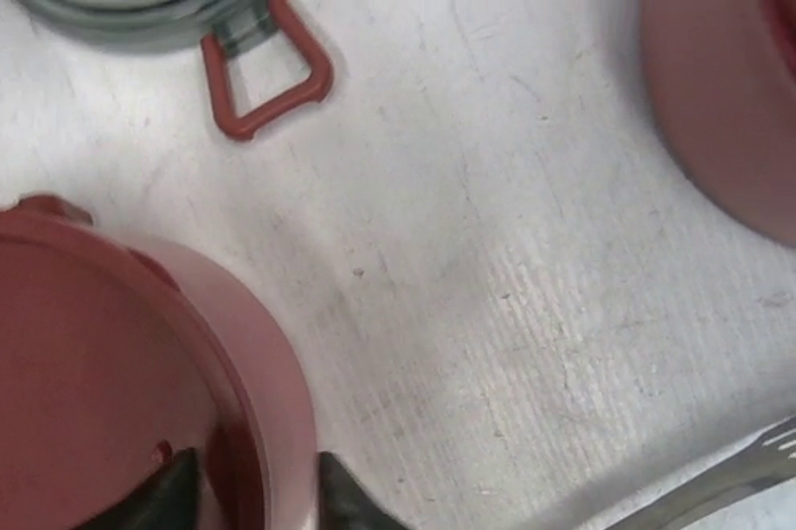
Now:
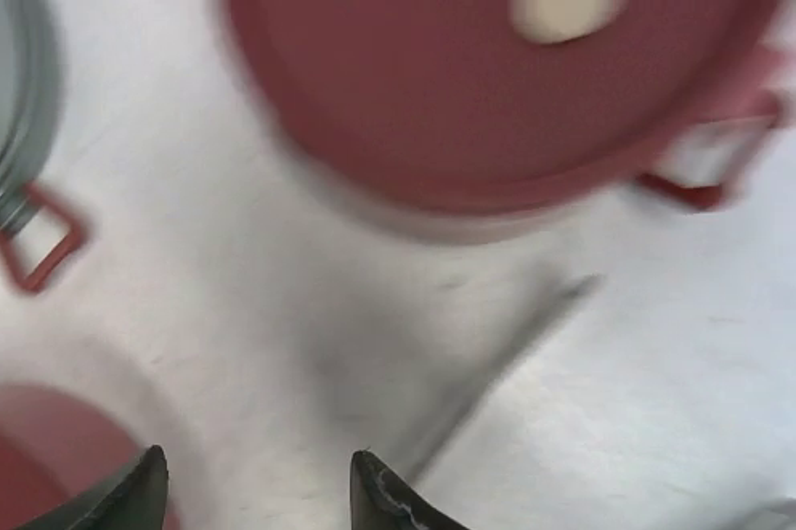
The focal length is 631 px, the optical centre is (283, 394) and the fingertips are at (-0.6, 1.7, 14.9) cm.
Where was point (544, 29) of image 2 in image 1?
out of view
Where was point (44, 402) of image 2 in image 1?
[210, 278]
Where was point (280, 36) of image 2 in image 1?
out of view
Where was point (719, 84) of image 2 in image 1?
out of view
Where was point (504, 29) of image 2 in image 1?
out of view
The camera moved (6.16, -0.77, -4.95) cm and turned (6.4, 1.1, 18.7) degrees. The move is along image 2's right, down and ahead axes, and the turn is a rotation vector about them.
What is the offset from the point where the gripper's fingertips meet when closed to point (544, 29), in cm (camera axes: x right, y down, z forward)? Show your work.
Match in image 1: out of view, so can't triangulate
Depth by eye ≈ 15.7 cm
Right of the camera ≈ 6.6 cm
Down from the camera ≈ -9.2 cm
Offset = (right, down, depth) - fingertips = (6.6, -9.2, 15.7) - (-0.6, 1.7, 14.9) = (7.2, -10.9, 0.8) cm
Would closing now pinch that exact spot? no
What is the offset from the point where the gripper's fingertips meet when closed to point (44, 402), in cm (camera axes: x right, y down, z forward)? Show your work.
Match in image 1: (210, 278)
Lens distortion: small
With the camera's turn undone = (210, 278) rotated by (-6.4, -1.1, -18.7) degrees = (177, 379)
Shift in x = 177 - 44 = 133 px
Pixels from centre = 177 - 283 = -106 px
Depth = (focal length * move right - pixels from centre * move ahead) / shift = (631 * 6.16 - (-106) * (-4.95)) / 133 = (3886.96 - 524.7) / 133 = 3362.26 / 133 = 25.3 cm
Right of the camera = (x - centre x) * depth / focal length = (44 - 283) * 25.3 / 631 = -9.6 cm
Down from the camera = (y - centre y) * depth / focal length = (402 - 394) * 25.3 / 631 = 0.3 cm
Offset = (right, down, depth) - fingertips = (-9.6, 0.3, 25.3) - (-0.6, 1.7, 14.9) = (-9.0, -1.4, 10.4) cm
Would closing now pinch that exact spot? no
